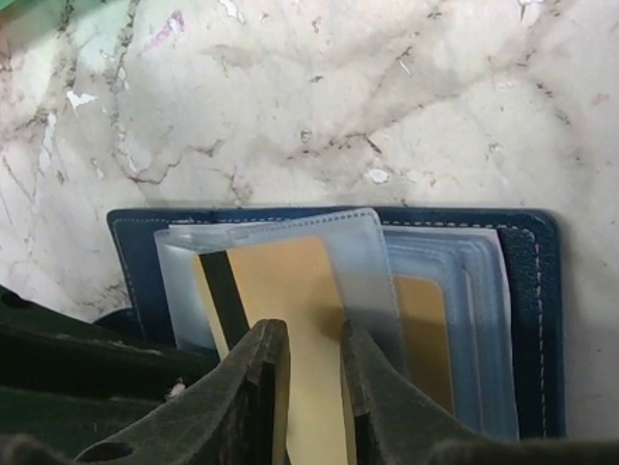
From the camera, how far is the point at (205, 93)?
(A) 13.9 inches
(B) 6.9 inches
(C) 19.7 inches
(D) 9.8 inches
(B) 6.9 inches
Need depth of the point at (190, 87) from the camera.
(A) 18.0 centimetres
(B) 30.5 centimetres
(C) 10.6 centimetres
(A) 18.0 centimetres
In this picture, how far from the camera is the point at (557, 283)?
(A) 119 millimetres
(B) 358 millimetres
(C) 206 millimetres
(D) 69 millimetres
(A) 119 millimetres
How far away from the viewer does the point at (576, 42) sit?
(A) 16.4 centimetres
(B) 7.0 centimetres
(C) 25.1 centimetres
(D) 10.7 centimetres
(D) 10.7 centimetres
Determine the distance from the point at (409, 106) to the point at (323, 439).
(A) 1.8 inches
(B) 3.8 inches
(B) 3.8 inches
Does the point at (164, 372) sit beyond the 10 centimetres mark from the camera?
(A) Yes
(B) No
(A) Yes
